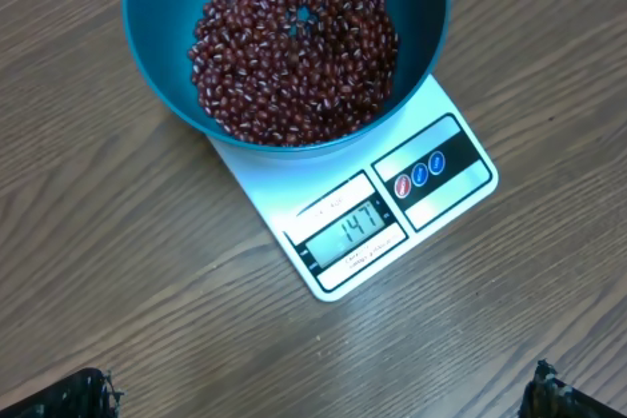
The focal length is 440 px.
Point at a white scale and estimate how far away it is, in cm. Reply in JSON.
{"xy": [354, 202], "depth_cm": 29.0}
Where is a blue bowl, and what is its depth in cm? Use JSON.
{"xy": [162, 20], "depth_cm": 24.6}
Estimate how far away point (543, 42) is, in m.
0.33
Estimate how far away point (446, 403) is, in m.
0.29
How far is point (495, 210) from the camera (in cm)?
31.0
